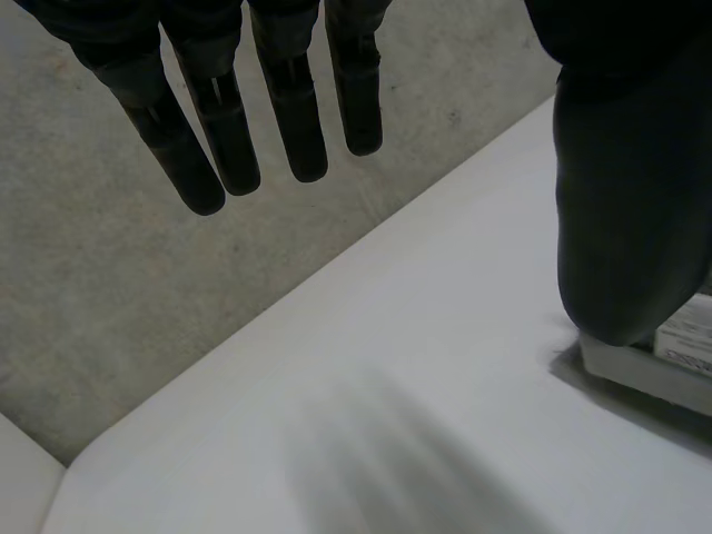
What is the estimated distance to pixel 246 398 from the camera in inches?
17.87

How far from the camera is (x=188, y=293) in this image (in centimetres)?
62.1

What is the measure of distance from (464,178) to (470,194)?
77 mm

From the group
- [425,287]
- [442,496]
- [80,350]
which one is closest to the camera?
[442,496]

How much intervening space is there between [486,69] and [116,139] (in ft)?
1.95

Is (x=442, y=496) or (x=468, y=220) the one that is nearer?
(x=442, y=496)

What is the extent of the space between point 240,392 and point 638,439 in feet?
1.24

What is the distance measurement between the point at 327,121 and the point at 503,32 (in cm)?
36.4

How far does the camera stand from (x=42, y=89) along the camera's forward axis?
0.52 m

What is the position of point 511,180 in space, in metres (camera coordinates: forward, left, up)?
(0.572, -0.202, 0.118)

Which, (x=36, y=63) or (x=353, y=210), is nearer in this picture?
(x=36, y=63)

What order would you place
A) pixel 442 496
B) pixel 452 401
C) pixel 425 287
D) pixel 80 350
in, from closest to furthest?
pixel 442 496 < pixel 452 401 < pixel 425 287 < pixel 80 350

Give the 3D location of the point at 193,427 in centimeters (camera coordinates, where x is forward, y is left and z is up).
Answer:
(46.7, 17.6, -16.9)

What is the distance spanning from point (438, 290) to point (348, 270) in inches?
7.96

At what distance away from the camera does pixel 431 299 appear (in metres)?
0.42

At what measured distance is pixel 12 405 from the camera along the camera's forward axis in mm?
562

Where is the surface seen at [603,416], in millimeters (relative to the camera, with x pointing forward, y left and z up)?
(228, -130, -77)

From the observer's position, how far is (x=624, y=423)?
0.22 meters

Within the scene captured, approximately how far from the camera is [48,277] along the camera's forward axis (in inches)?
21.80

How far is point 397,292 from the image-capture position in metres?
0.48

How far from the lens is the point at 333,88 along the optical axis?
2.134ft

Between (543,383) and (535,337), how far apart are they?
45 mm
